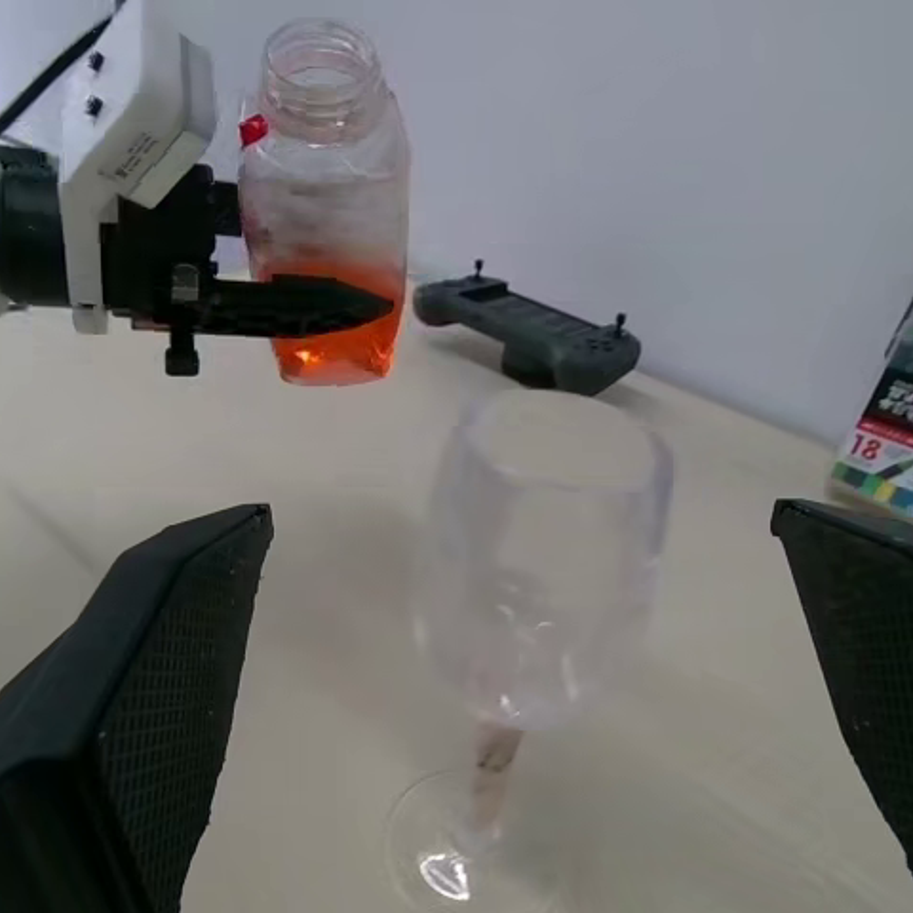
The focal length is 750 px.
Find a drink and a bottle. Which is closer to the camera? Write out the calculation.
Drink: at (333, 343), depth ≈ 31.5 cm
Bottle: at (326, 198), depth ≈ 27.4 cm
Depths: 27.4 < 31.5
Answer: bottle
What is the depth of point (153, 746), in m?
0.07
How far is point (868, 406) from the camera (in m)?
0.52
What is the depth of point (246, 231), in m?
0.29
